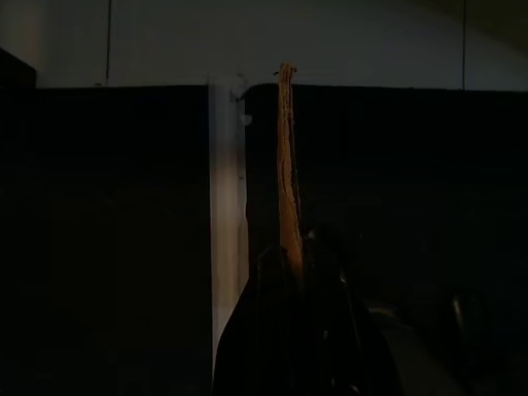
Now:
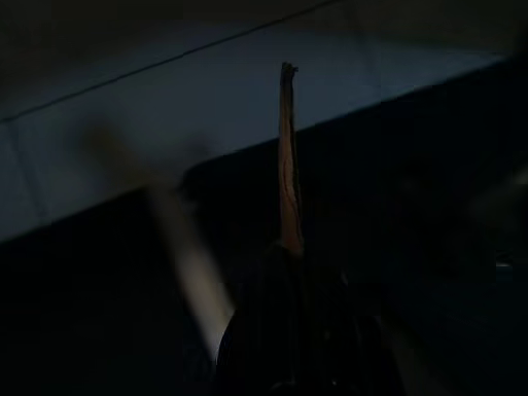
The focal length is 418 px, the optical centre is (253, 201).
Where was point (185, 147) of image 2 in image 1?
[260, 64]
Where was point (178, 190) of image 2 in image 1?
[239, 100]
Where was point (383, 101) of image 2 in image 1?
[460, 87]
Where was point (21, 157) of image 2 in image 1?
[108, 20]
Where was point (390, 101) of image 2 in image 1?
[467, 90]
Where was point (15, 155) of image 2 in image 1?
[104, 17]
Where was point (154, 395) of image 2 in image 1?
[147, 278]
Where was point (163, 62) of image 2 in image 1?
out of view
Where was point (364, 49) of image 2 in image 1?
[460, 34]
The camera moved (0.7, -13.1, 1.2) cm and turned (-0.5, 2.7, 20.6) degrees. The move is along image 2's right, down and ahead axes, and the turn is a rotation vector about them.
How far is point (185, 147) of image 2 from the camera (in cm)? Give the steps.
Same point in image 1: (260, 64)
Lens distortion: small
Corrected for the turn = (260, 64) rotated by (0.5, -2.7, -20.6) degrees = (191, 69)
Shift in y = 69 - 147 = -78 px
Pixels from centre = 69 - 201 = -132 px
Depth = (focal length * move down - pixels from centre * move ahead) / shift = (418 * (-13.1) - (-132) * 1.2) / (-78) = (-5475.8 - (-158.4)) / (-78) = -5317.4 / (-78) = 68.2 cm
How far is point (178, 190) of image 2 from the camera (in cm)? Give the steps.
Same point in image 1: (239, 100)
Lens distortion: small
Corrected for the turn = (239, 100) rotated by (0.5, -2.7, -20.6) degrees = (184, 111)
Shift in y = 111 - 190 = -79 px
Pixels from centre = 111 - 201 = -90 px
Depth = (focal length * move down - pixels from centre * move ahead) / shift = (418 * (-13.1) - (-90) * 1.2) / (-79) = (-5475.8 - (-108)) / (-79) = -5367.8 / (-79) = 67.9 cm
